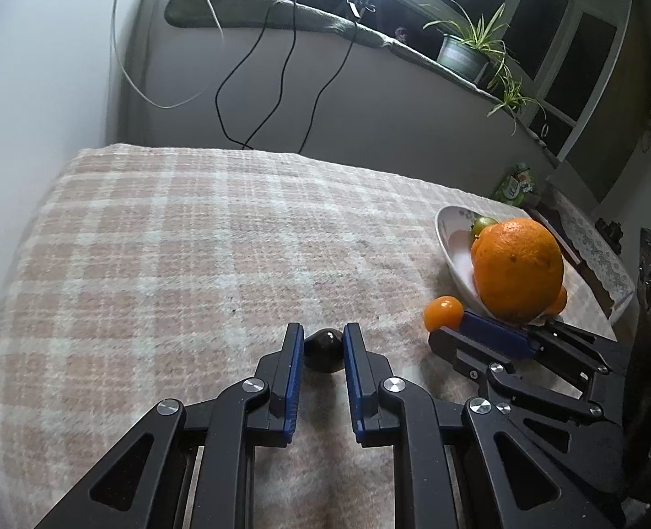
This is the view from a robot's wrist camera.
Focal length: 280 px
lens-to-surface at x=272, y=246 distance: 191mm.
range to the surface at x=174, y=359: 115mm.
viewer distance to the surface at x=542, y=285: 136mm.
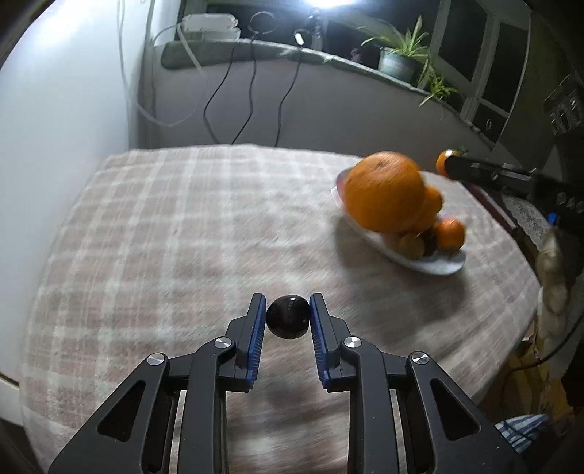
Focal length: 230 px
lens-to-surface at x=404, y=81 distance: 539mm.
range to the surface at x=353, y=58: 951mm.
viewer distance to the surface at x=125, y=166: 243mm.
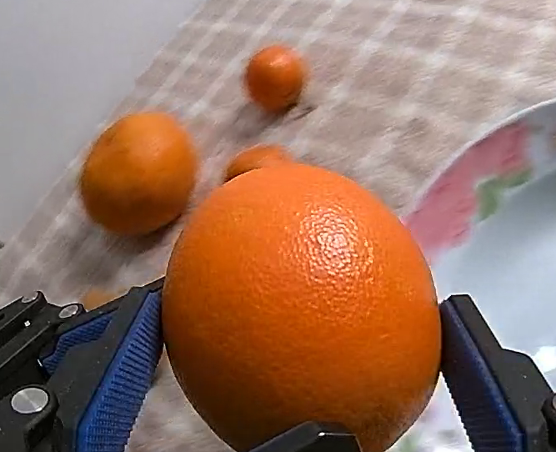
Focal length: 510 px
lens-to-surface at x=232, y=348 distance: 96mm.
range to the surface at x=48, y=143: 406mm.
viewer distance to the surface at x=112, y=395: 88mm.
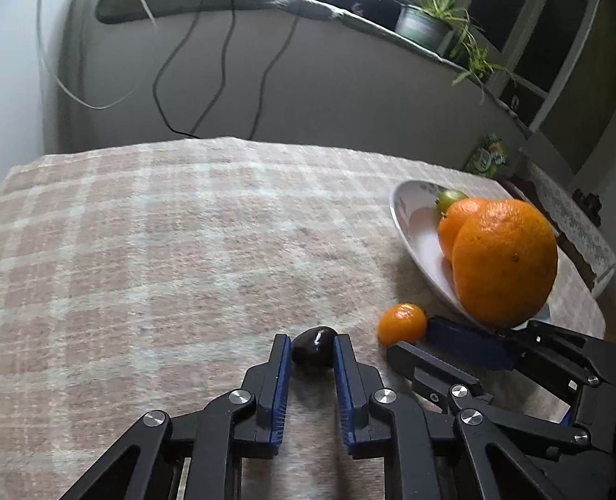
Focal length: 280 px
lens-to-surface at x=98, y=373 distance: 91mm.
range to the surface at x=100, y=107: 347mm.
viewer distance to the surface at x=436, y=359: 117mm.
